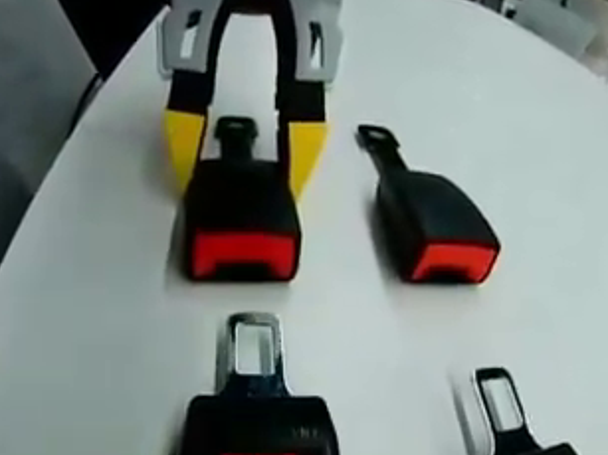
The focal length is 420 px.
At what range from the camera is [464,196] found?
22.8 centimetres

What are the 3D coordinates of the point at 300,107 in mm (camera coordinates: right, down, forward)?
(-1, -66, 224)

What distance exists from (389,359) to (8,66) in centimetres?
34.4

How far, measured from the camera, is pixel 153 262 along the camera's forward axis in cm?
19.5

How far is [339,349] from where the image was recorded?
17.6 centimetres

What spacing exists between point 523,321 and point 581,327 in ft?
0.16

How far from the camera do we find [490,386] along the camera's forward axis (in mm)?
161

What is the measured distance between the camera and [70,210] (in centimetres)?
21.3

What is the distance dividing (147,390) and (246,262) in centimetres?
7.0

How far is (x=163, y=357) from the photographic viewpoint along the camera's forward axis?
158mm

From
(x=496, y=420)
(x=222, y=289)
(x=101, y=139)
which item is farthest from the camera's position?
(x=101, y=139)

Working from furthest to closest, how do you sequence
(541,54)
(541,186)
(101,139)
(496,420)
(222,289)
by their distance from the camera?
1. (541,54)
2. (541,186)
3. (101,139)
4. (222,289)
5. (496,420)

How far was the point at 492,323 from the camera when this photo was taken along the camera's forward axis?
201mm

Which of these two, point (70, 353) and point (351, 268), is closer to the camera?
point (70, 353)

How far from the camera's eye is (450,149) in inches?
13.18

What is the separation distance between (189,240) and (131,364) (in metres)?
0.06

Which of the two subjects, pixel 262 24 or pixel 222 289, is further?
pixel 262 24

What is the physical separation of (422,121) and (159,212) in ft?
0.83

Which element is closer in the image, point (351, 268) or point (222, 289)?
point (222, 289)

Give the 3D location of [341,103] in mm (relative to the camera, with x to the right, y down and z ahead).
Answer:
(35, -110, 362)

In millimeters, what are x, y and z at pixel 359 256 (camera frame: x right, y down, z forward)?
(29, 15, 220)

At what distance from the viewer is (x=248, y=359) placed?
6.13 inches

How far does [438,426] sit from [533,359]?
0.07 m
